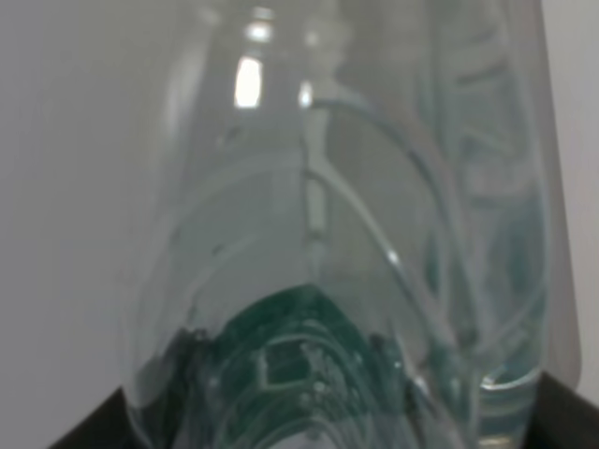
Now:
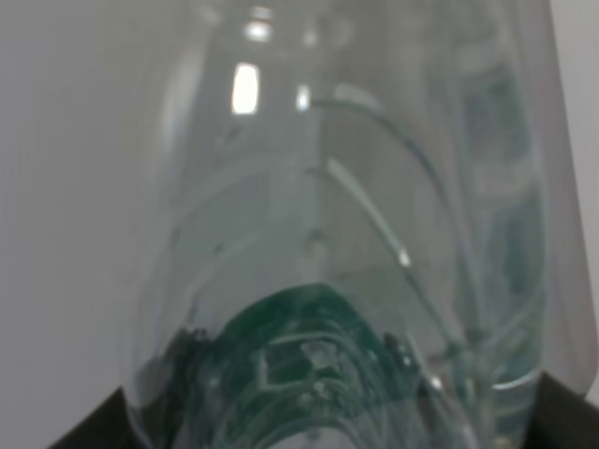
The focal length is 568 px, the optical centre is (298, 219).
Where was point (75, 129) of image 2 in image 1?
[67, 124]
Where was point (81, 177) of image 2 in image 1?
[73, 172]
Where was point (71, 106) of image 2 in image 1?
[64, 100]
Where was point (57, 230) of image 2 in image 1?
[46, 225]
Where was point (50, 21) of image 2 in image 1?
[45, 15]
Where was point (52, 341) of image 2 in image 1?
[38, 337]
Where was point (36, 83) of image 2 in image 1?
[30, 77]
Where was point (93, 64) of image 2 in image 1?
[87, 59]
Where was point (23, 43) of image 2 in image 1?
[18, 36]
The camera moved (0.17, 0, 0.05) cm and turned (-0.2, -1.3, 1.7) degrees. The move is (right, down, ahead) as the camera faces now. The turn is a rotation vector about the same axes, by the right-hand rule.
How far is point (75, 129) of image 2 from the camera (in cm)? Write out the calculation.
Match in image 1: (67, 124)
Lens distortion: small
Without the rotation = (67, 124) rotated by (0.2, 1.3, -1.7) degrees = (79, 129)
Parallax in x = 79 - 75 = 4 px, too small to triangulate
Estimated depth: about 22.2 cm
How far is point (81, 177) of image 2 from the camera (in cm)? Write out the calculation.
Match in image 1: (73, 172)
Lens distortion: small
Without the rotation = (73, 172) rotated by (0.2, 1.3, -1.7) degrees = (86, 177)
Parallax in x = 86 - 81 = 5 px, too small to triangulate
Estimated depth: about 22.3 cm
